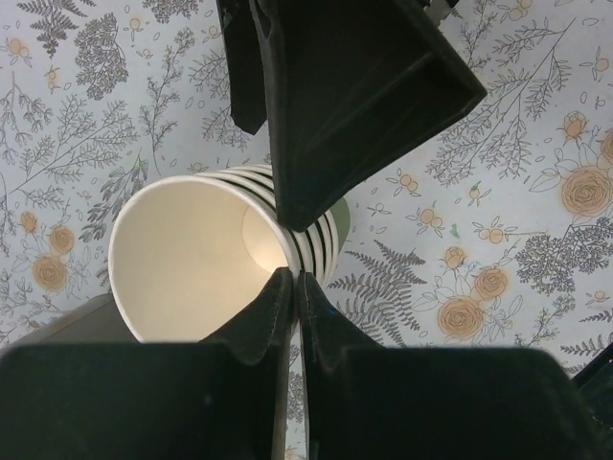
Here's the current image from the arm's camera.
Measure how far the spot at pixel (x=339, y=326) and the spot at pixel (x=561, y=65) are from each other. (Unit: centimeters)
Around 32.1 cm, point to point.
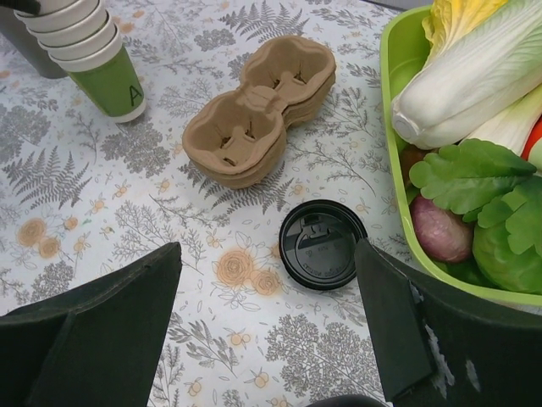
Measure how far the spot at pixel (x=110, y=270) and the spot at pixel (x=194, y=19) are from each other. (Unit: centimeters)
Around 44.8 cm, point to point.
